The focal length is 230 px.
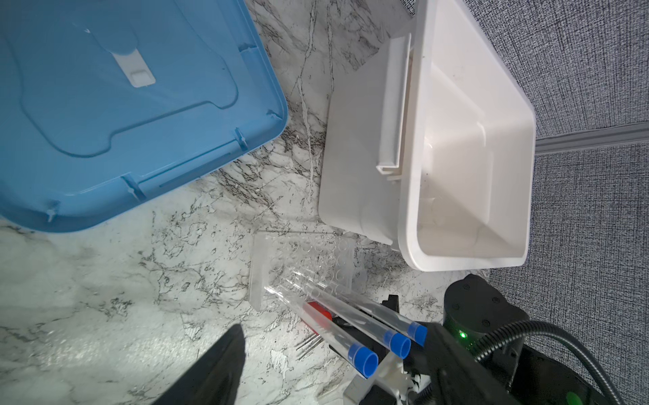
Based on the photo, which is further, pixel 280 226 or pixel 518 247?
pixel 518 247

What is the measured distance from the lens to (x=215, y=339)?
24.9cm

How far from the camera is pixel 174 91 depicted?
8.54 inches

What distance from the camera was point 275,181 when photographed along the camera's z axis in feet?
0.940

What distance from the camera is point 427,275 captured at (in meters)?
0.503

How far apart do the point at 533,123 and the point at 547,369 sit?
0.332 metres

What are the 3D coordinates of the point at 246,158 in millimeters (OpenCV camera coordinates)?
(-101, -54, 264)

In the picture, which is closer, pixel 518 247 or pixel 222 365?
pixel 222 365

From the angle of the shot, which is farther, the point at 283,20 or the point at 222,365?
the point at 283,20

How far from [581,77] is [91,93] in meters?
0.860

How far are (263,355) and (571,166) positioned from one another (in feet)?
3.125

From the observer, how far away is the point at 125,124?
7.75 inches

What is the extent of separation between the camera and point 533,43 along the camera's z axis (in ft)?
1.577

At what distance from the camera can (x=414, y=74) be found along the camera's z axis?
174 millimetres

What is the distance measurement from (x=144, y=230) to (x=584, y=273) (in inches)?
37.66

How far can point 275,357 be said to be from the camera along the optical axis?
0.957 feet

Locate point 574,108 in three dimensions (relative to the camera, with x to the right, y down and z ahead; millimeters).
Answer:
(641, -250, 602)
